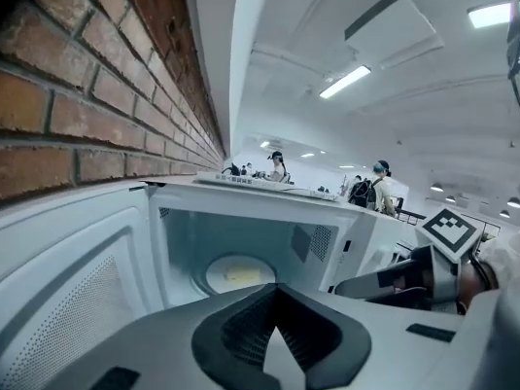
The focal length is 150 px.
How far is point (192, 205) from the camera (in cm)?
17.6
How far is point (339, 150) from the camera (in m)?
3.50
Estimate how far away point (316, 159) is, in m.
3.87
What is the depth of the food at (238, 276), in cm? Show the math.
True size ≈ 7.9 cm
Opposite edges: (225, 276), (260, 276)
Size in the image = 260 - 225 = 35 px
Distance from the camera = focal length · true size / size in the image = 150 · 7.9 / 35 = 33.9 cm
